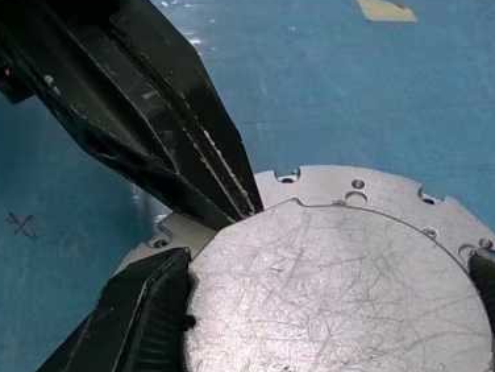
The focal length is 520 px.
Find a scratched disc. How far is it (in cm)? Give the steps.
Position in the image: (340, 347)
Opposite edges: (184, 347), (494, 367)
Span in the image = √((494 − 184)² + (367 − 347)²) = 311 px
True span ≈ 4.9 cm
Depth = focal length × true span ÷ span in the image = 520 × 4.9 ÷ 311 = 8.2 cm
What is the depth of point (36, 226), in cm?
15.5
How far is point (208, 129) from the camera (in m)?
0.106
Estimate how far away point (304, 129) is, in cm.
19.1
